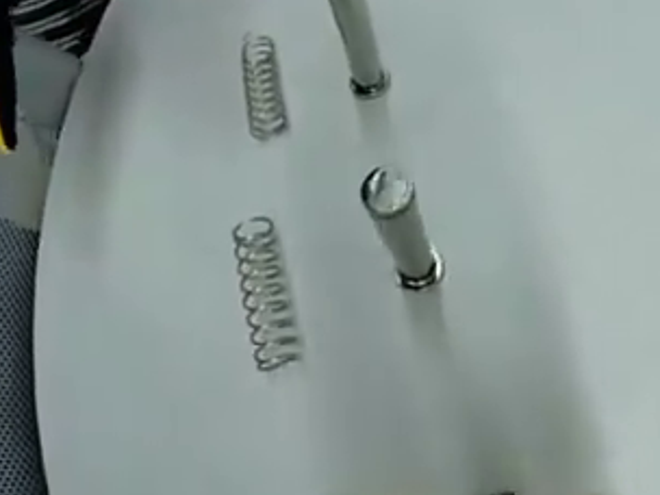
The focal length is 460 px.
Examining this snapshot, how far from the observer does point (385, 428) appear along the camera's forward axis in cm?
13.5

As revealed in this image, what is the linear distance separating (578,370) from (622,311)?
0.082 ft

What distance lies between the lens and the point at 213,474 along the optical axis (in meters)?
0.148

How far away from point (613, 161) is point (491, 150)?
0.150ft

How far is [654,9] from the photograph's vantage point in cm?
16.6

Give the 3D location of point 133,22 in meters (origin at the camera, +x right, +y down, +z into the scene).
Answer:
(-0.150, -0.157, 0.278)

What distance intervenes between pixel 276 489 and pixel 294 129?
136 mm

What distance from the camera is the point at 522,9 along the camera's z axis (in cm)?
18.3

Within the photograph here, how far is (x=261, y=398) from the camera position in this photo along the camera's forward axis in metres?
0.152

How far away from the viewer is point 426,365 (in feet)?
0.453

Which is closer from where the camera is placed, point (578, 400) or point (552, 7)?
point (578, 400)

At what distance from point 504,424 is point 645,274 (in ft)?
0.229

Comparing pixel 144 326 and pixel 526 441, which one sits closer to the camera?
pixel 526 441

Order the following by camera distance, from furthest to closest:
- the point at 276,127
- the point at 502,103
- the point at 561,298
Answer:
the point at 276,127, the point at 502,103, the point at 561,298

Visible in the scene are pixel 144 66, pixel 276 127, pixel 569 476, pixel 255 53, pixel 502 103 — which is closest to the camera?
pixel 569 476

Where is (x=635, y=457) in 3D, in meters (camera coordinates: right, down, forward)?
(0.090, 0.064, 0.107)

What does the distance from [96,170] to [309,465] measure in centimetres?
18.6

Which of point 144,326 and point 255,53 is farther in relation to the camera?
point 255,53

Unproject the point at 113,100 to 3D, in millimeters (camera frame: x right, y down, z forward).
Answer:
(-134, -88, 245)

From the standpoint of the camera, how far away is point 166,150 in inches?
8.26

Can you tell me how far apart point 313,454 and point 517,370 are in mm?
72

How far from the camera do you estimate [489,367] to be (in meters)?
0.132

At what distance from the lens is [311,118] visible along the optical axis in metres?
0.188
